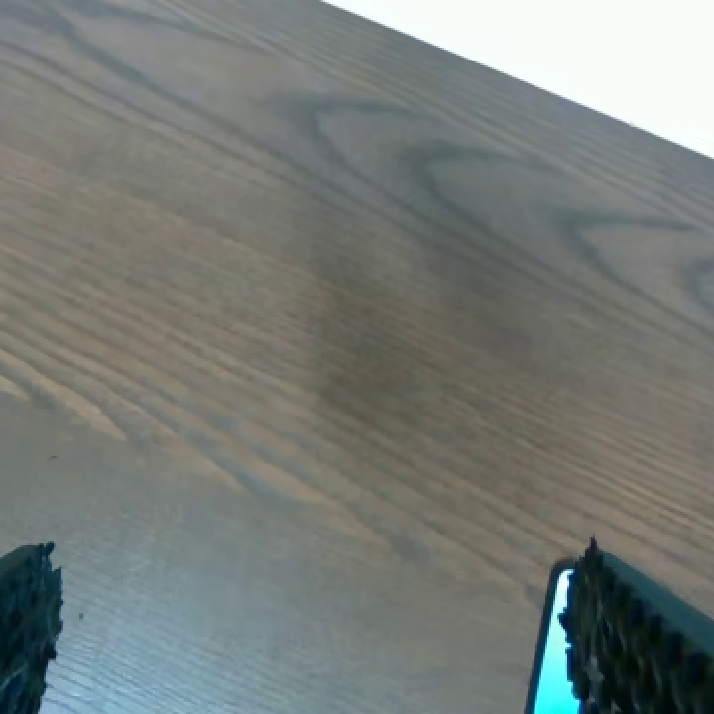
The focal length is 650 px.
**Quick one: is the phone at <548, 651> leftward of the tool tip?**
No

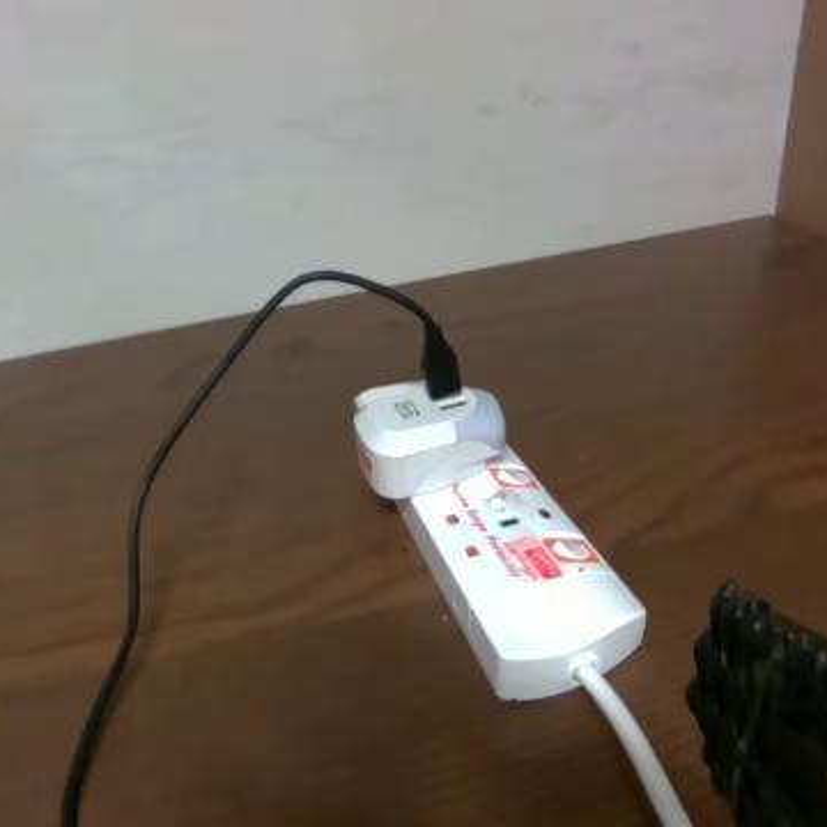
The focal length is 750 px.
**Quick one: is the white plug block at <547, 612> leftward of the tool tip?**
No

